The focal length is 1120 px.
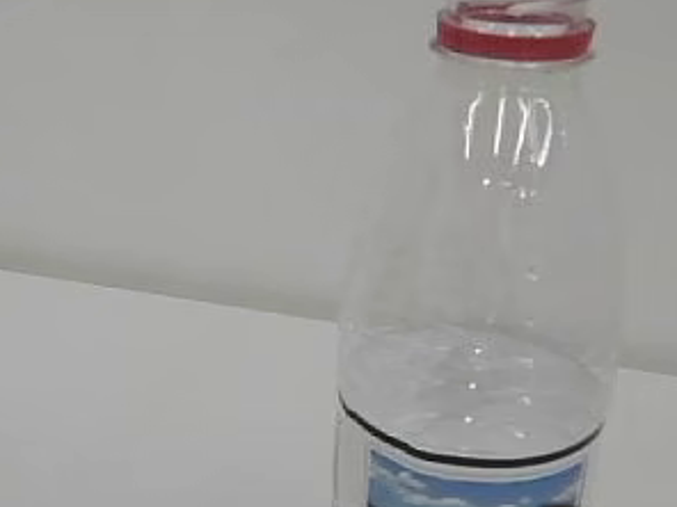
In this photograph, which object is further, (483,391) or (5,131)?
(5,131)

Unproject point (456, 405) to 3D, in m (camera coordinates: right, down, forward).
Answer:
(0.024, 0.031, 0.226)

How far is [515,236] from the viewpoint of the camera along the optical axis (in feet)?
0.737

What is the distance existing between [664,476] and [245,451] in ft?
0.520

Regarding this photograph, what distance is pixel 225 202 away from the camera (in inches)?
21.12

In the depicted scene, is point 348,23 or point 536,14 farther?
point 348,23

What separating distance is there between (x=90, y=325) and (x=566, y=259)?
0.219 metres

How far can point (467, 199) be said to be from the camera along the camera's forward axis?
223 mm

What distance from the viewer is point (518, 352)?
22.7 centimetres

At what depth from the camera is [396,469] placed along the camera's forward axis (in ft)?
0.759

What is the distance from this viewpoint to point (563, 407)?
0.759 ft

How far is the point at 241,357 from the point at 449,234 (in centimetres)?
28.5

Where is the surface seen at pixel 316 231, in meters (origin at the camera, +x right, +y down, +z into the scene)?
(-0.010, -0.010, 0.533)

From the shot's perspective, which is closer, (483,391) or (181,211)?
(483,391)

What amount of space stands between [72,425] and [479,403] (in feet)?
0.828

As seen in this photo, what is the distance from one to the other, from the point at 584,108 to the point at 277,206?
0.144m

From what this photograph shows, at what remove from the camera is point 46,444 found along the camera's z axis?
42.4 cm

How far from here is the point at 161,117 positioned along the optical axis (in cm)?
52.6

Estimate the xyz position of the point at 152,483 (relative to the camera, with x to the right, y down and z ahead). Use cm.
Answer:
(-6.8, 8.5, 40.5)

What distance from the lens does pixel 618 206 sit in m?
0.497

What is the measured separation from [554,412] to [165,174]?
13.38 inches
